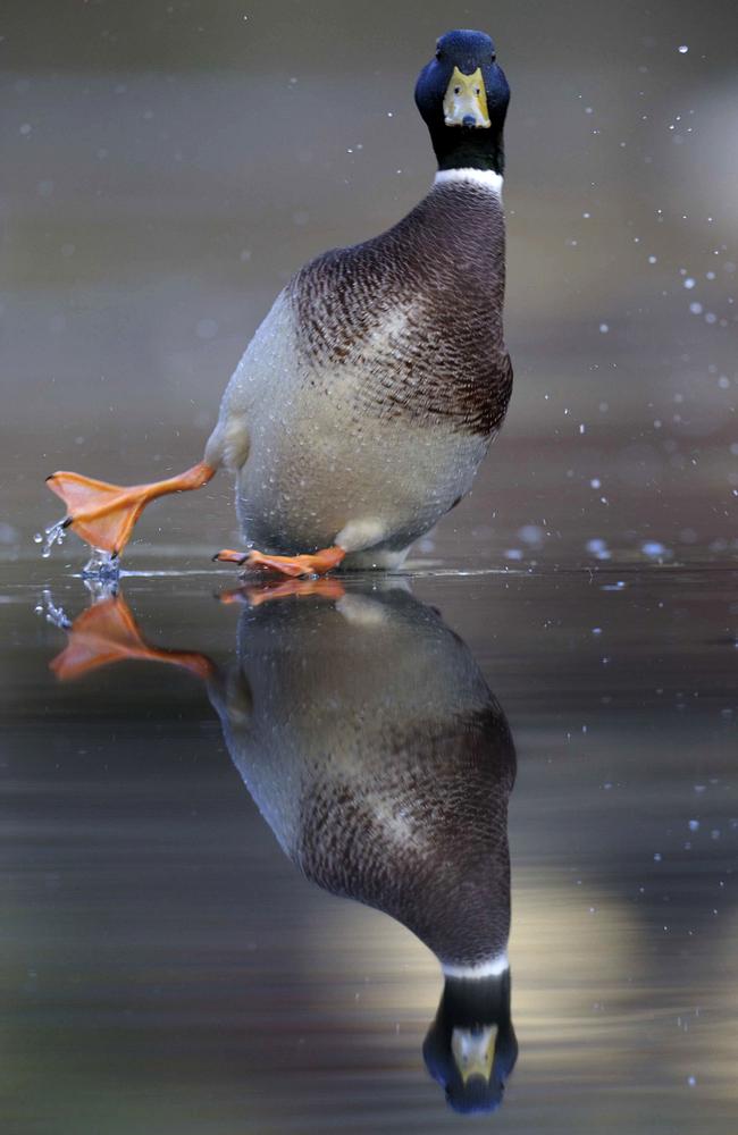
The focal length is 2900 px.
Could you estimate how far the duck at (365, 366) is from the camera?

About 154.2 cm

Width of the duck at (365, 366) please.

About 14.0 cm

